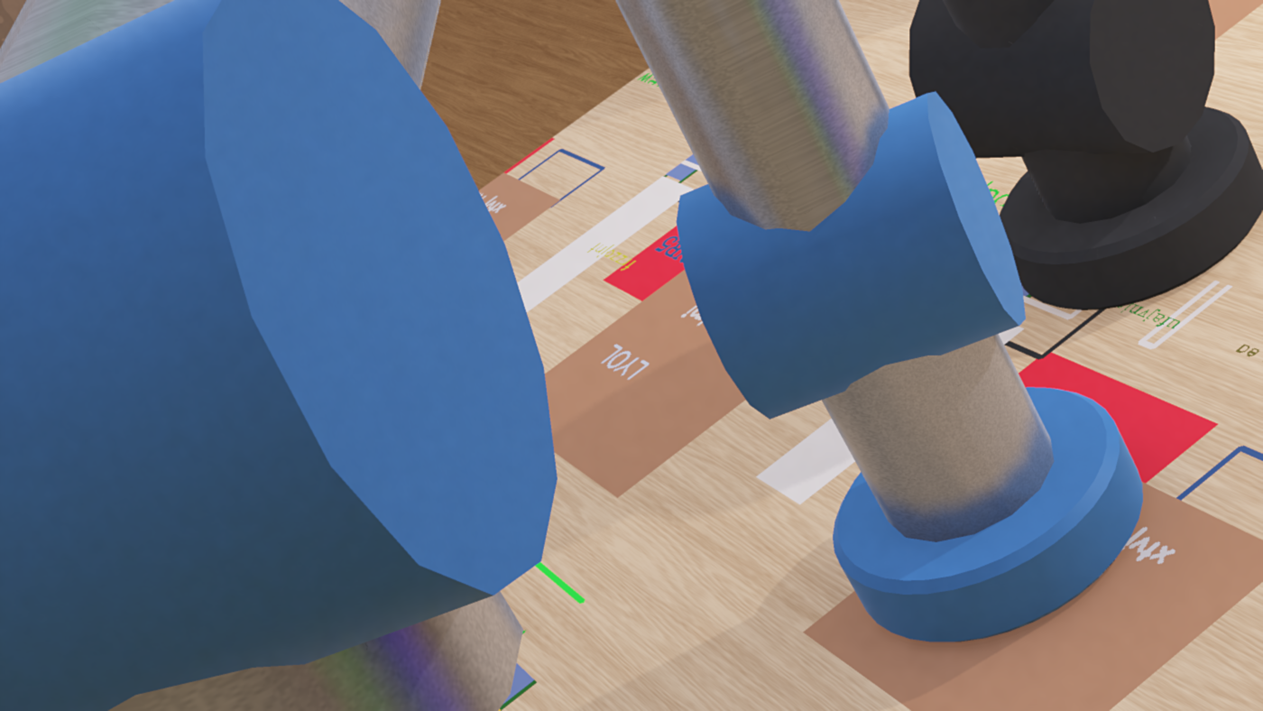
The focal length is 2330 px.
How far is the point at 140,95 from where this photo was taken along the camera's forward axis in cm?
31.4

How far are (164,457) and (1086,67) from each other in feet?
2.554

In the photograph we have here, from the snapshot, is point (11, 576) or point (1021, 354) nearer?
point (11, 576)

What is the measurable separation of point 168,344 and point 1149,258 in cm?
83.3

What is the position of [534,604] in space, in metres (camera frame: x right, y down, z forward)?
(-0.047, 0.121, 1.135)

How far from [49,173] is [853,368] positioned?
0.614m

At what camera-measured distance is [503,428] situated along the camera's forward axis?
0.362 meters

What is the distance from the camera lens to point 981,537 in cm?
94.5

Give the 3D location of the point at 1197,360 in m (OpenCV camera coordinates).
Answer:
(0.252, 0.002, 1.035)

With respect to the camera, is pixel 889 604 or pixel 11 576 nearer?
pixel 11 576

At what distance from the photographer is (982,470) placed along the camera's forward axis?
0.936 metres

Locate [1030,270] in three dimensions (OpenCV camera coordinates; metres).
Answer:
(0.191, -0.041, 1.116)

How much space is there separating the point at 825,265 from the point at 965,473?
115 mm

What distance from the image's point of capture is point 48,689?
33.3 cm

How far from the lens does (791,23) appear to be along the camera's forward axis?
0.860 metres

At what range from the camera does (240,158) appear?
12.24 inches

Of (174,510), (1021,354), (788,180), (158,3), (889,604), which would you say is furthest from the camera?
(1021,354)

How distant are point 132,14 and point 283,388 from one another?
0.111 metres

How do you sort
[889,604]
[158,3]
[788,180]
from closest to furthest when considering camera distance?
1. [158,3]
2. [788,180]
3. [889,604]

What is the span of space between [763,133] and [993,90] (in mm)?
235

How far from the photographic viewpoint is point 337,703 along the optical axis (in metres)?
0.350

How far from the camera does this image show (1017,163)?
4.140 ft

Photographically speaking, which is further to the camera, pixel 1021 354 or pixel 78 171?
pixel 1021 354
